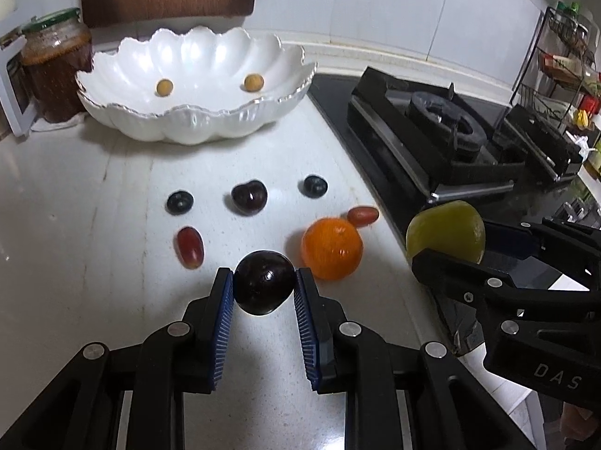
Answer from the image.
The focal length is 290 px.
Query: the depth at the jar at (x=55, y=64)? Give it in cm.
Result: 24.5
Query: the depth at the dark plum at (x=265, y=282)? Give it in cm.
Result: 11.2
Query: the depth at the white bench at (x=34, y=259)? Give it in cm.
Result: 18.0
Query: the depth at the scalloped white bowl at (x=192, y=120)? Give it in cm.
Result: 21.8
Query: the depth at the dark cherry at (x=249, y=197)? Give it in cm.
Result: 22.2
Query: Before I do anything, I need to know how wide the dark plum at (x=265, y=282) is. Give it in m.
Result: 0.029
